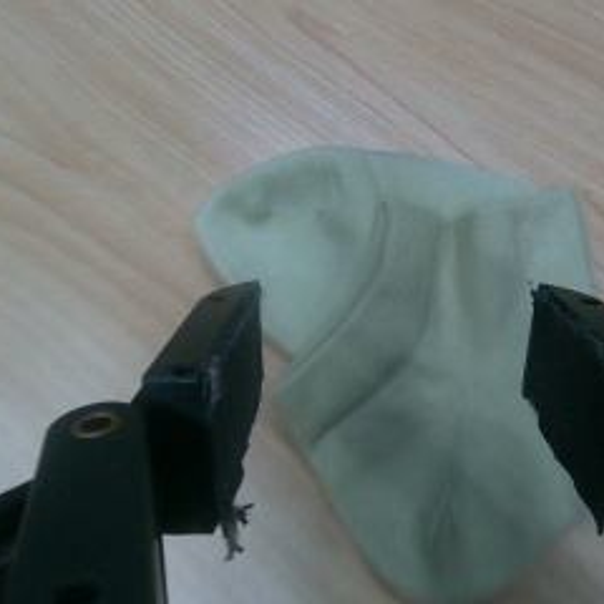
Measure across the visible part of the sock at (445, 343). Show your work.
Physical span ~ 11.7 cm
Edges: (356, 152), (542, 549)
Span in pixels = sqrt((542 - 356)**2 + (549 - 152)**2) = 438 px
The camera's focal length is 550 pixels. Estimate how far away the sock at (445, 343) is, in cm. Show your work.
Distance = focal length * physical span / span in pixels = 550 * 11.7 / 438 = 14.7 cm
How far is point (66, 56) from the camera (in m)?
0.188
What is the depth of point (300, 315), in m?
0.146
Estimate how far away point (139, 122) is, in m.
0.178
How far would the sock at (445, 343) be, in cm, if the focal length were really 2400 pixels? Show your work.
Distance = focal length * physical span / span in pixels = 2400 * 11.7 / 438 = 64.1 cm
